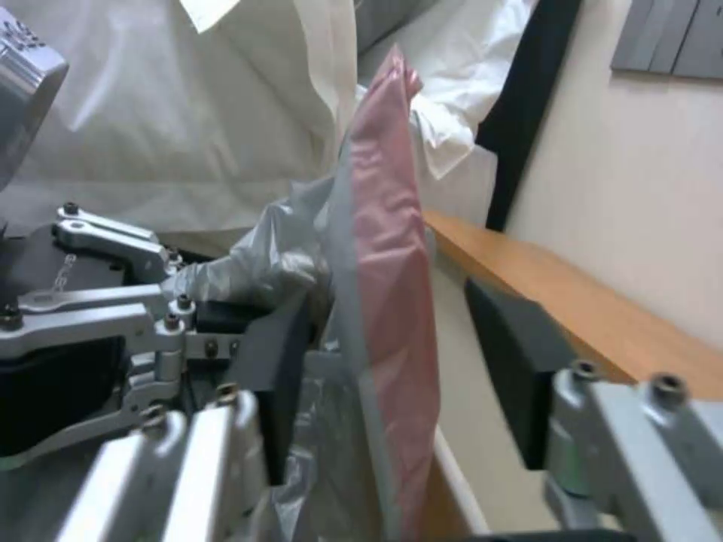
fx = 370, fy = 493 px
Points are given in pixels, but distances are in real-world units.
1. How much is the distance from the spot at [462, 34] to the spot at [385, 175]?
~58.8 centimeters
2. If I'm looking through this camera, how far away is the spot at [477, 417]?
~35.9 centimeters
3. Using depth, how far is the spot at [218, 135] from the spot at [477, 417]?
~32.8 centimeters
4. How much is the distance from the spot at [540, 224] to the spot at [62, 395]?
~70.5 centimeters
